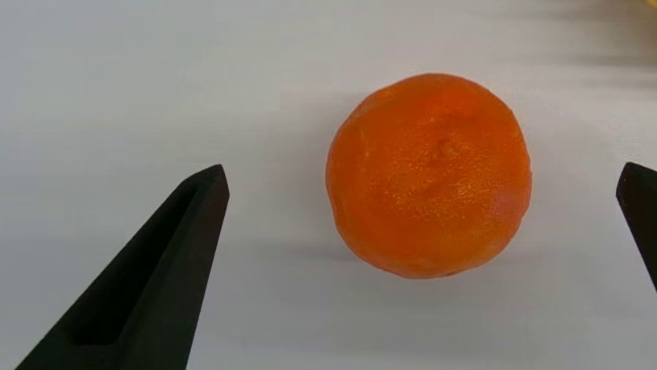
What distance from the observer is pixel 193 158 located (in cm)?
25.3

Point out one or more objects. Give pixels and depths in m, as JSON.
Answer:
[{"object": "orange", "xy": [428, 176], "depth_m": 0.162}]

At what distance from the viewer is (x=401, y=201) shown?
16.4 cm

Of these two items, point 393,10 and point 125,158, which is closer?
point 393,10

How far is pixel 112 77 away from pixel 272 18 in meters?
0.081

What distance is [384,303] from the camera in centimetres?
24.0

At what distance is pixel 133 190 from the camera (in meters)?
0.260

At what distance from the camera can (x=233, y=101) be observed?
248mm

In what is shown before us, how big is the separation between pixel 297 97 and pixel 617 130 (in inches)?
5.68

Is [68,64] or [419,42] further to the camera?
[68,64]

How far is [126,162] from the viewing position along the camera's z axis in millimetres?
259

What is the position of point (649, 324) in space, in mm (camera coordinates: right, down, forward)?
(146, 64, 218)

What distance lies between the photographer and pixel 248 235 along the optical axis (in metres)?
0.251

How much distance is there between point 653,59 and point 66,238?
28.5 centimetres

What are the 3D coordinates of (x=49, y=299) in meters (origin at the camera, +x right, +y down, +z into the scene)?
(-0.137, 0.057, 0.272)

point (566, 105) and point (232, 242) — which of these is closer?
point (566, 105)

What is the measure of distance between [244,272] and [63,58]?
0.132 metres

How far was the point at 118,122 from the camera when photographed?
25.9cm
